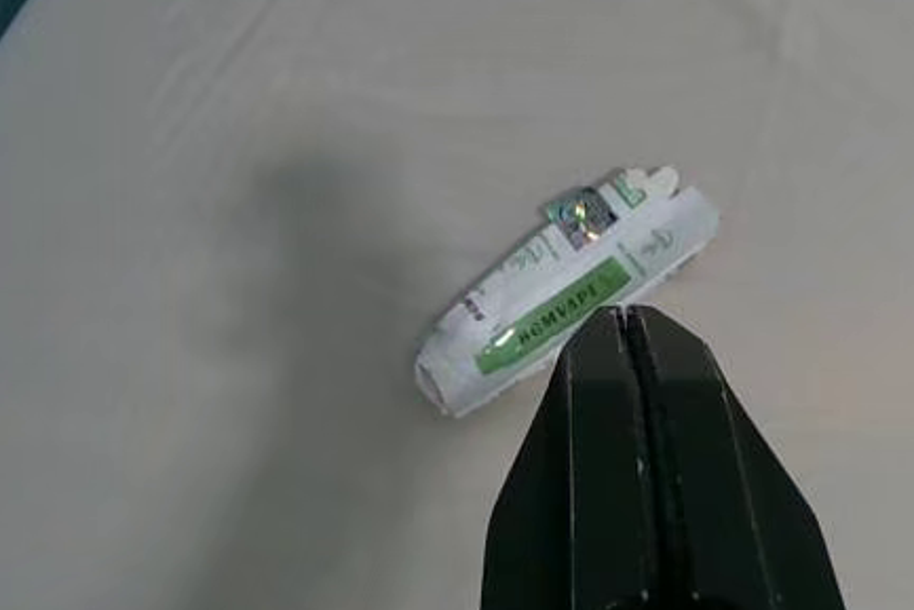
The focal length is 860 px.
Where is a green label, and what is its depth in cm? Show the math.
Pixel: (568, 298)
Endpoints: (479, 370), (622, 268)
Size in the image = sqrt((622 - 479)**2 + (370 - 268)**2) = 176 px
Actual size ~ 6.5 cm
Depth = focal length * actual size / size in the image = 860 * 6.5 / 176 = 31.8 cm
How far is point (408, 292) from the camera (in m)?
0.341
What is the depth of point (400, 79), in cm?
38.4
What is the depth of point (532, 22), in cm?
38.9
